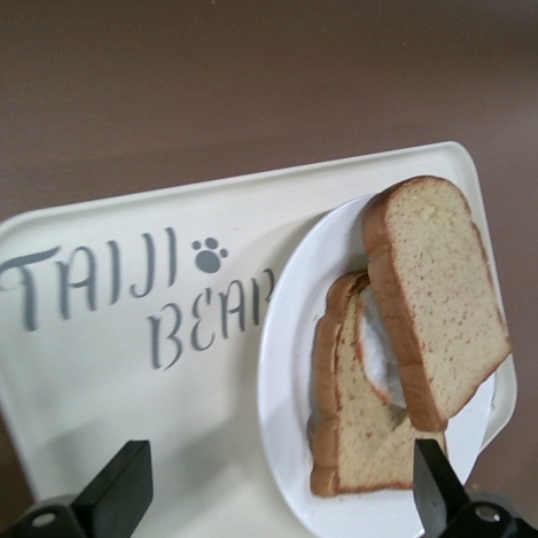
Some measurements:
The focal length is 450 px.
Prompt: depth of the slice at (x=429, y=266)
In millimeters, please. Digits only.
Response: 265

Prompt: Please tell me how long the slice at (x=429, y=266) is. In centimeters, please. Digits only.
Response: 13.9

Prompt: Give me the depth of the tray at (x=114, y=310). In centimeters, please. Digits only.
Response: 20.5

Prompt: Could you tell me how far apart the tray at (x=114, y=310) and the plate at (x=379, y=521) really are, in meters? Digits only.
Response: 0.209

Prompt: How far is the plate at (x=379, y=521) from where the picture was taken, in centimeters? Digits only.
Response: 28.2

